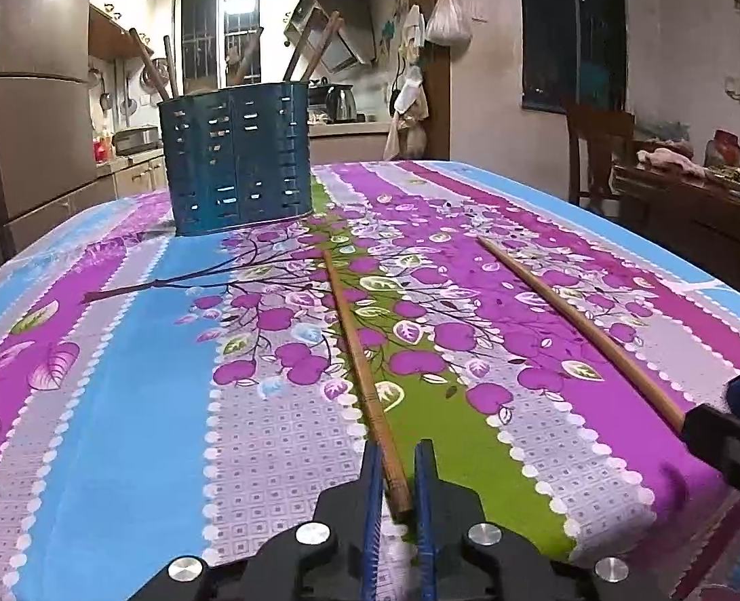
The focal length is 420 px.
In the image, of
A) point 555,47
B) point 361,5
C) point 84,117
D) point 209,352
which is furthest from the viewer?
point 361,5

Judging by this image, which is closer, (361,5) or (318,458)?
(318,458)

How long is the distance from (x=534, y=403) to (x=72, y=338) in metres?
0.263

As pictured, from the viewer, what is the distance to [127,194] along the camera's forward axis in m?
1.673

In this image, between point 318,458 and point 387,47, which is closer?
point 318,458

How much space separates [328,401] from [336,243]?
197mm

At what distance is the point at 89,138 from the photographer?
1.069 meters

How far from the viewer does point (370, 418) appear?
0.150 metres

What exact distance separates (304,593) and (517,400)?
0.119 m

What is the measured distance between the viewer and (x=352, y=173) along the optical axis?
65.7 centimetres

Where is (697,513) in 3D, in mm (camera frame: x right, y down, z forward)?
(109, 68, 93)

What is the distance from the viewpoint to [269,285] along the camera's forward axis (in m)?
0.266

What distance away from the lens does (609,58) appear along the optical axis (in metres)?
1.725

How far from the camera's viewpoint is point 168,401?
0.162 m

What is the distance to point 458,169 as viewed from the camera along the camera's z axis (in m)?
0.703

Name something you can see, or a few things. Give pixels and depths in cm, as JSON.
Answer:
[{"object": "floral striped tablecloth", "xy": [159, 424], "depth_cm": 14.8}]

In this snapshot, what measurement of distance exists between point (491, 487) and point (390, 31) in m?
2.296

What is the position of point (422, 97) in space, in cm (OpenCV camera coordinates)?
(20.0, -82.3, 153.5)
